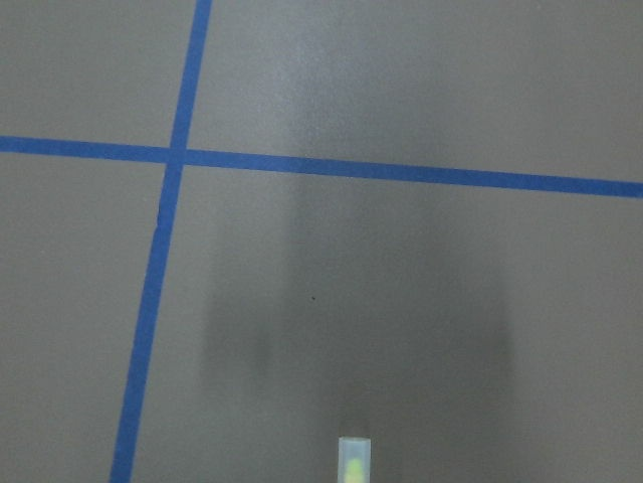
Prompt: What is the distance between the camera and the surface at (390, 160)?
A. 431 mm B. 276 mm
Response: B.

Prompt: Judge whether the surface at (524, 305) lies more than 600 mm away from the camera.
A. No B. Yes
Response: A.

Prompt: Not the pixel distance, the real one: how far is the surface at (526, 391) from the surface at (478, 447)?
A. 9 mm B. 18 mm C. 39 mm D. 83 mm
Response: C.

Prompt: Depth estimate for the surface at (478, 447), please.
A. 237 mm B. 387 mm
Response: A.

